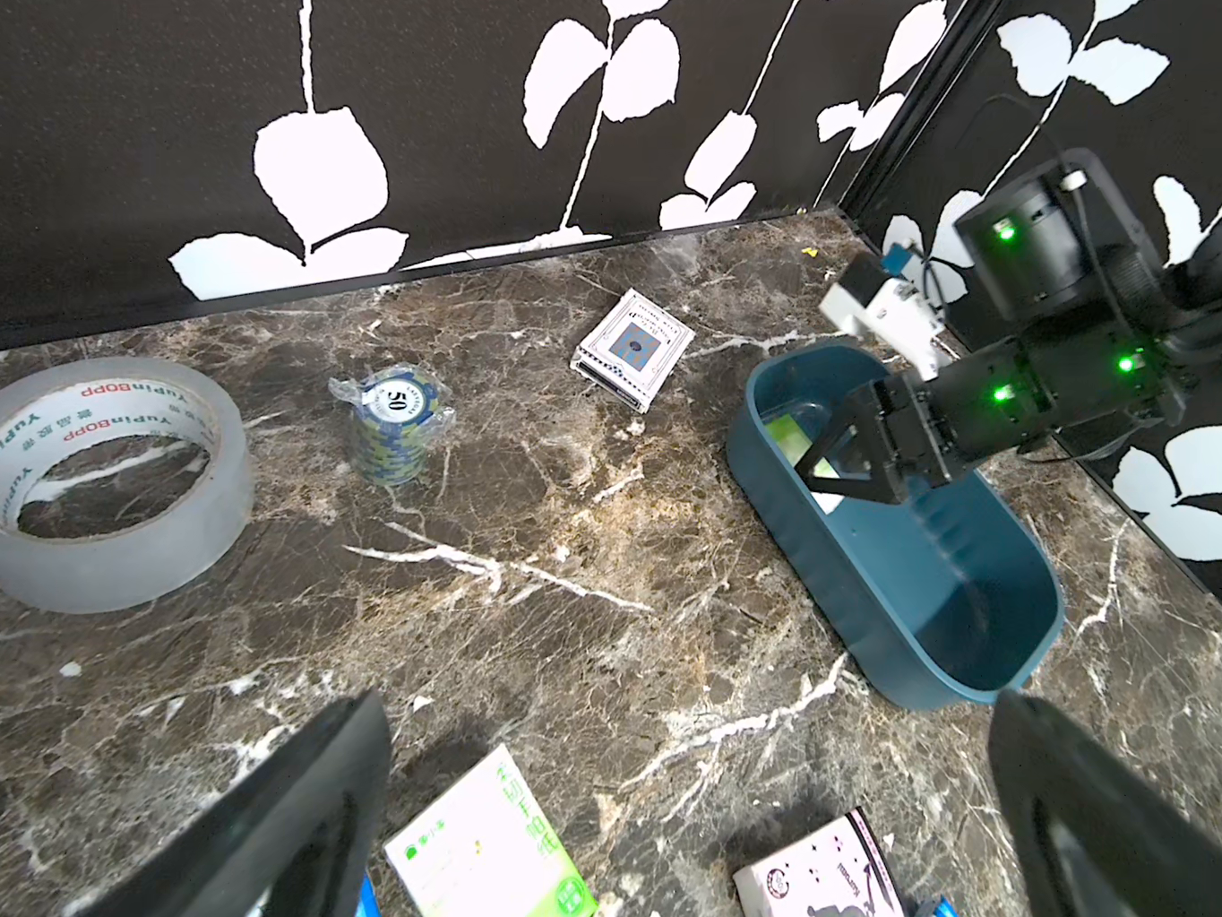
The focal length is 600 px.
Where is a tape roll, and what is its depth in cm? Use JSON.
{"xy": [97, 401], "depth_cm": 28.4}
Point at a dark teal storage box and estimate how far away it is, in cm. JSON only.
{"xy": [933, 587], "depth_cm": 46.3}
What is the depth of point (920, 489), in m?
0.489
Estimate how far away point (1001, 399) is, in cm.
33.6
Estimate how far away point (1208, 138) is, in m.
0.585
